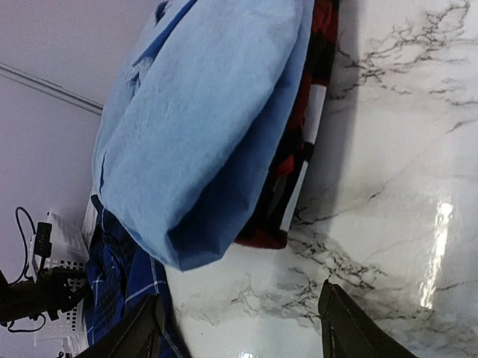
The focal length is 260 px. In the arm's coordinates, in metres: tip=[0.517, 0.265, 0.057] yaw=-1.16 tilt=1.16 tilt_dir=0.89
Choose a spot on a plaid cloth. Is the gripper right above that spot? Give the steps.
Plaid cloth: pixel (118, 292)
Where the gripper would land: (296, 303)
Offset right in the picture ≈ -0.212 m
Offset up in the picture ≈ 0.007 m
Picture right, in the arm's axes = (cos(yaw), sin(yaw)) = (cos(-1.16), sin(-1.16)) = (0.399, -0.917)
Picture up, in the arm's axes = (-sin(yaw), cos(yaw)) = (0.917, 0.399)
Move = offset right × picture right + offset up × picture up = -0.212 × (0.399, -0.917) + 0.007 × (0.917, 0.399) = (-0.078, 0.197) m
Target = tip + move = (0.517, 0.265) + (-0.078, 0.197) = (0.439, 0.462) m
Length of the move = √((-0.078)² + 0.197²) = 0.212 m
Lined up (within 0.02 m)? 0.212 ≥ 0.02, so no
